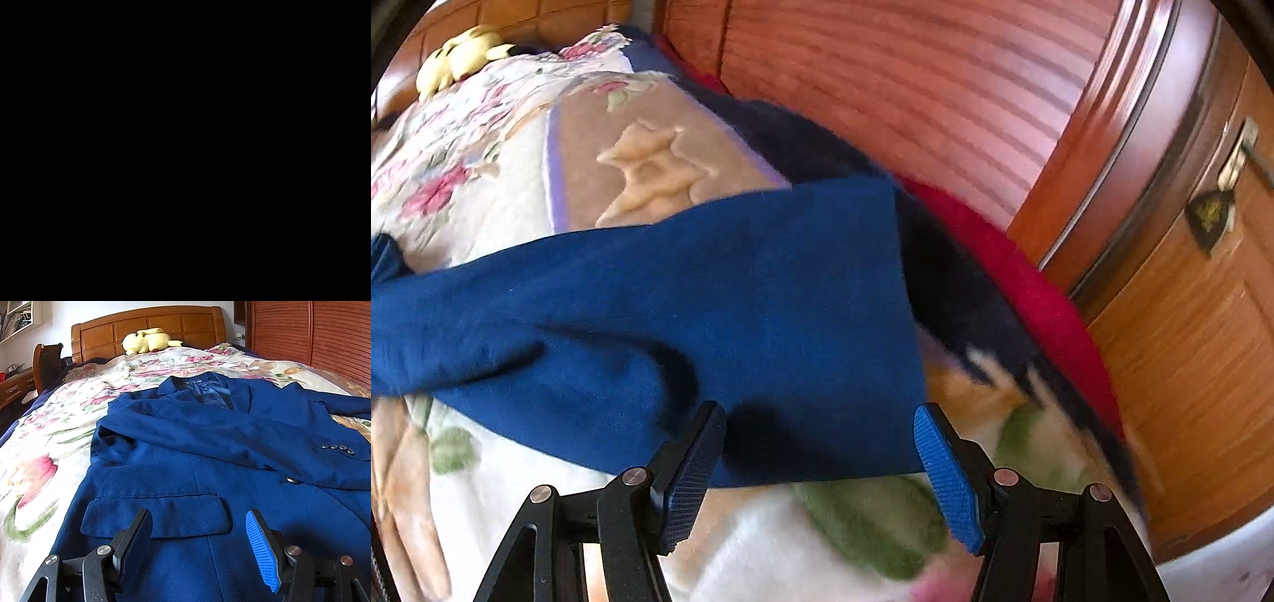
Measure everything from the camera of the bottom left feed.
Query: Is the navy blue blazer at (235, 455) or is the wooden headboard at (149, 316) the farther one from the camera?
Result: The wooden headboard is farther.
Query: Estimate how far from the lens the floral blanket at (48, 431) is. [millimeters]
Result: I'd estimate 392 mm.
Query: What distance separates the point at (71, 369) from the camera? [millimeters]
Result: Estimated at 1207 mm.
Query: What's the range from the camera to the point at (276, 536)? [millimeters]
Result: It's 79 mm away.
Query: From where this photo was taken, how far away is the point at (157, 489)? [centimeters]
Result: Depth: 18 cm.
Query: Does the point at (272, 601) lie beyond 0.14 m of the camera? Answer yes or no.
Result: no
